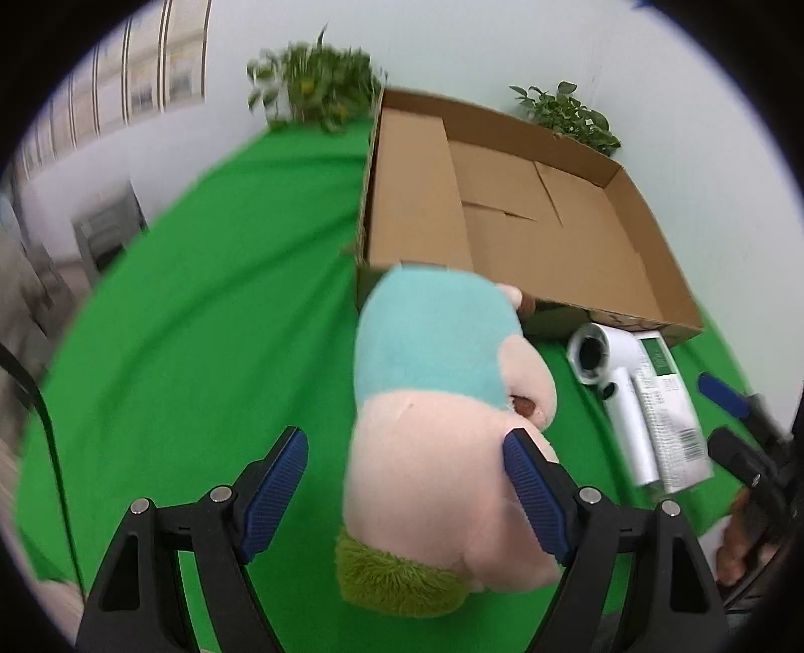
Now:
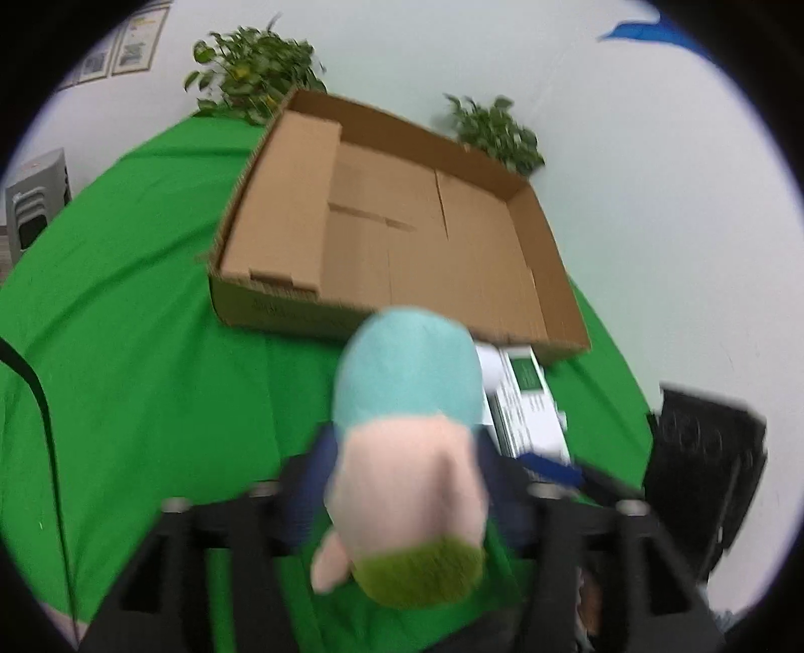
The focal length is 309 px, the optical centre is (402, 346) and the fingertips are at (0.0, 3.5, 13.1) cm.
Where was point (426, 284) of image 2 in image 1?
[553, 272]
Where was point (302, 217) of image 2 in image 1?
[436, 208]
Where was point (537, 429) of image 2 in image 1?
[674, 411]
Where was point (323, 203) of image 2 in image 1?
[454, 194]
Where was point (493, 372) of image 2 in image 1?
[629, 356]
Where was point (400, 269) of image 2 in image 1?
[527, 259]
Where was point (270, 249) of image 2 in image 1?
[414, 240]
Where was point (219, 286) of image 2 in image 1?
[367, 277]
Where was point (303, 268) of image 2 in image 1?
[452, 257]
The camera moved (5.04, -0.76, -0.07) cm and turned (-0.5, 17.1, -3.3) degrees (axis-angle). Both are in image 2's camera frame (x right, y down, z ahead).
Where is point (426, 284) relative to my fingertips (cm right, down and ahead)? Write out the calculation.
Same point in image 1: (553, 272)
Lens distortion: too large to triangulate
Estimated depth: about 36.0 cm
Right of the camera: about 2.8 cm
Down from the camera: about -7.4 cm
From the fingertips = (right, down, depth) - fingertips = (2.8, -7.4, 36.0) - (0.0, 3.5, 13.1) = (2.8, -10.9, 22.9) cm
Between the fingers? no
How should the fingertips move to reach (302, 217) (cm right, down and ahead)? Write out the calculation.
Same point in image 1: (436, 208)
Lens distortion: too large to triangulate
Estimated depth: about 24.1 cm
Right of the camera: about -8.7 cm
Down from the camera: about -11.2 cm
From the fingertips = (right, down, depth) - fingertips = (-8.7, -11.2, 24.1) - (0.0, 3.5, 13.1) = (-8.7, -14.7, 11.0) cm
Between the fingers? no
